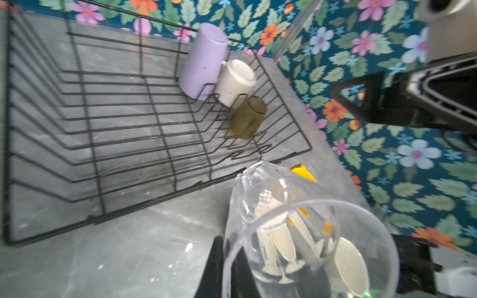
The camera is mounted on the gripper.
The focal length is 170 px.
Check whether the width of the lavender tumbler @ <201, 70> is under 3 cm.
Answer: Nope
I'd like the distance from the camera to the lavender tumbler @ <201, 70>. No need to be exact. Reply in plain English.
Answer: 35 cm or so.
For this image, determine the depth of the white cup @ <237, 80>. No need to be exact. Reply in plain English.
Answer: The depth is 39 cm.
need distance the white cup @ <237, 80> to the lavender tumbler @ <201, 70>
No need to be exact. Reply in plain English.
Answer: My estimate is 9 cm.
